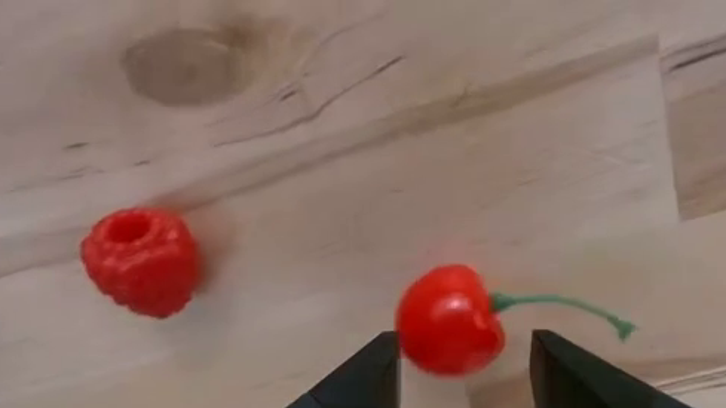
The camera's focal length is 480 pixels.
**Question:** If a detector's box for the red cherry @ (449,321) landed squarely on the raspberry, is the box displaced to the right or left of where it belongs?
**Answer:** left

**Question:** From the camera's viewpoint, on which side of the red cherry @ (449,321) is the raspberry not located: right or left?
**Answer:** right

